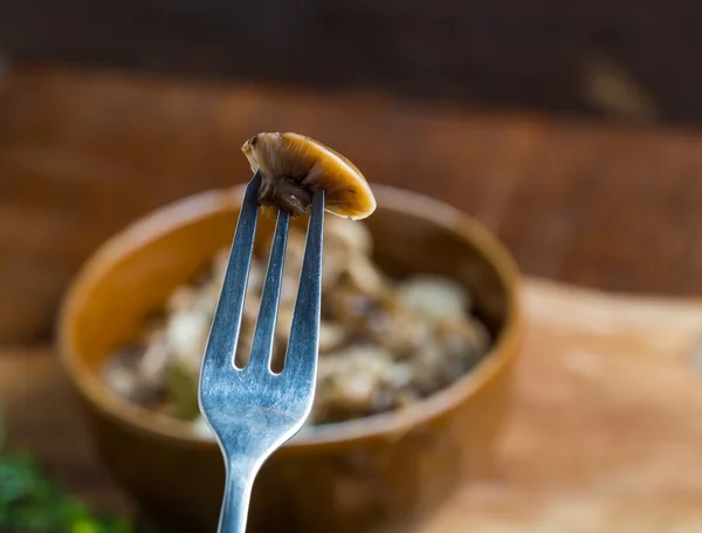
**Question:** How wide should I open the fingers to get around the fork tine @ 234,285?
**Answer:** That'd be about 4 millimeters.

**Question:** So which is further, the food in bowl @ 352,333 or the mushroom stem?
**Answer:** The food in bowl is further.

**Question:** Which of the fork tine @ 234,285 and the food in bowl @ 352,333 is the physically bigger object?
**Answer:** In real life, the food in bowl.

